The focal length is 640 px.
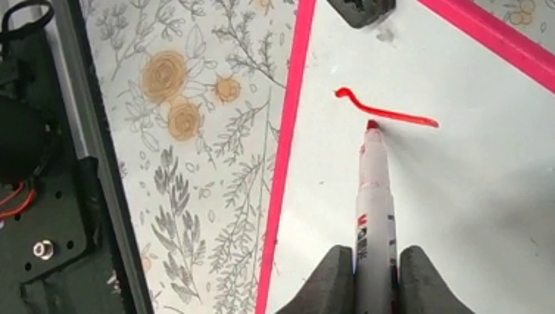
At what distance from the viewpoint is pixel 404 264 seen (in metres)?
0.127

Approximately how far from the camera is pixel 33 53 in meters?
0.537

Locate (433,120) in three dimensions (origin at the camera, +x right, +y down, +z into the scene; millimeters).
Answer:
(44, -10, 177)

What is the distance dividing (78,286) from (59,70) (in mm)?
168

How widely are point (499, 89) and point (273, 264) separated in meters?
0.159

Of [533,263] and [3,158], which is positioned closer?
[533,263]

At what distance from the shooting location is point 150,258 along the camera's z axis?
0.459 meters

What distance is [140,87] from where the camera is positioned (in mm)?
495

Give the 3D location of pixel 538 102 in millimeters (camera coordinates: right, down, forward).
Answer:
(63, -13, 147)

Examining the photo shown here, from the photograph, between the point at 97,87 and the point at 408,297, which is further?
the point at 97,87

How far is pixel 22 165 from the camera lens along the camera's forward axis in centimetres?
48.9

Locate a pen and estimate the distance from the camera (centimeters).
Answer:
(374,189), 16.4 centimeters

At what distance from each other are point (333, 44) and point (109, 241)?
0.326m

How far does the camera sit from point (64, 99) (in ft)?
1.698

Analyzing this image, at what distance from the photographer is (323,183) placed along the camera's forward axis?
0.751ft

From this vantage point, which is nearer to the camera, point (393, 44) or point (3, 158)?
point (393, 44)

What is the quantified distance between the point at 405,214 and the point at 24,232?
0.375m

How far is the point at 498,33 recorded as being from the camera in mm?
148
